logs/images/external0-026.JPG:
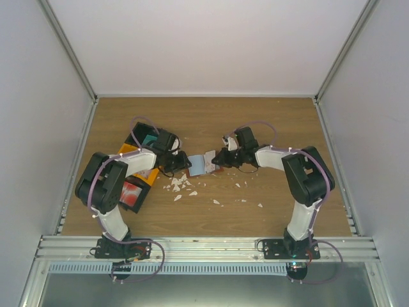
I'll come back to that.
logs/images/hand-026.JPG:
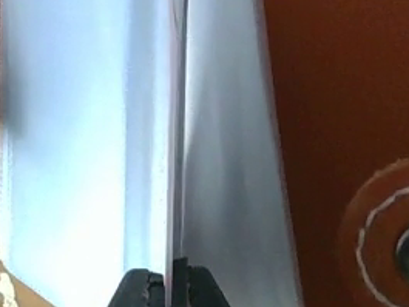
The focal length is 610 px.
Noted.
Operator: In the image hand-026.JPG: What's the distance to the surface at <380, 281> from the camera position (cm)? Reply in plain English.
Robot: Close to 10.3 centimeters.
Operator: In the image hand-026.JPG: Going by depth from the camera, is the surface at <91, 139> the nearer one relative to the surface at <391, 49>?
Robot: no
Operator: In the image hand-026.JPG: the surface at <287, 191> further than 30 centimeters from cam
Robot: no
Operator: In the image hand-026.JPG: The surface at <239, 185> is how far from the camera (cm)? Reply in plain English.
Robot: Roughly 12.0 centimeters from the viewpoint.
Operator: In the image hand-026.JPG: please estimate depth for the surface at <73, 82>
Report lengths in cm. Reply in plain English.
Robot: Depth: 15.2 centimeters.
